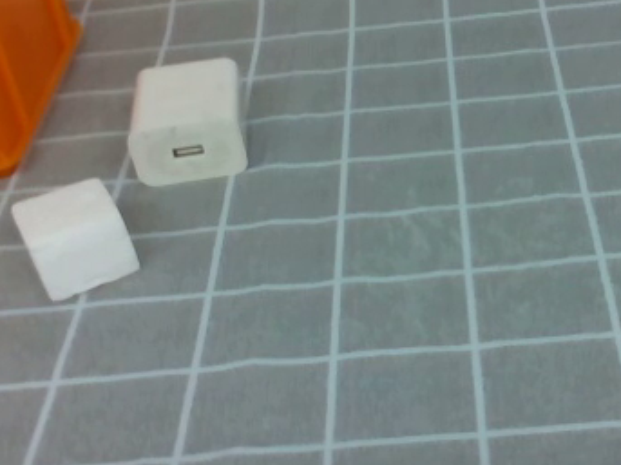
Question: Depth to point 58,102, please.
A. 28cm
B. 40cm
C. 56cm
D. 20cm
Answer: C.

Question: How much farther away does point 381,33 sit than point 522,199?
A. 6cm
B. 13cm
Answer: B.

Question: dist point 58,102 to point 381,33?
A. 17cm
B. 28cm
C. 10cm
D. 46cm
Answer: A.

